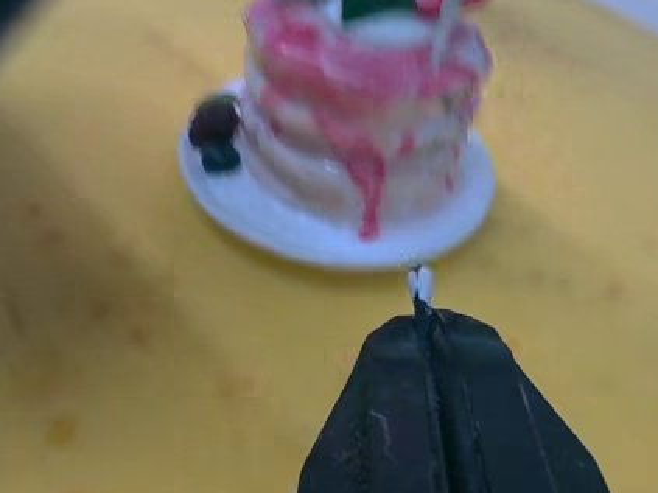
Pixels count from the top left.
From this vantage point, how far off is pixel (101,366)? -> That's 18 centimetres.
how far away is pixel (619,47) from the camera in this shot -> That's 38 centimetres.
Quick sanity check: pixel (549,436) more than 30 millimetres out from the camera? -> yes
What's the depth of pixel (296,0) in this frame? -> Maybe 19 centimetres.
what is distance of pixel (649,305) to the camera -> 22 centimetres or so.
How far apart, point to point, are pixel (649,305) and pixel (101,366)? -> I get 19 centimetres.
